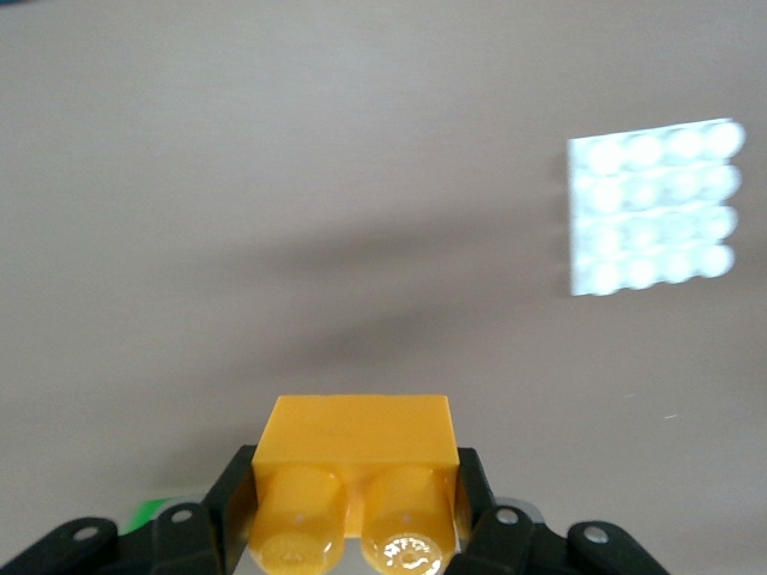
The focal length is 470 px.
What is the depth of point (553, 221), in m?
0.379
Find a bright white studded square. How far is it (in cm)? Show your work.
Location: (654, 207)
Edge pixels: (569, 208), (726, 206)
Size in the image = √((726 − 569)² + (208 − 206)²) = 157 px
Actual size ≈ 13.4 cm
Distance from the camera = focal length × actual size ÷ size in the image = 470 × 13.4 ÷ 157 = 40.1 cm
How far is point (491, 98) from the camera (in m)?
0.347
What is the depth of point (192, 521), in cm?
11.1
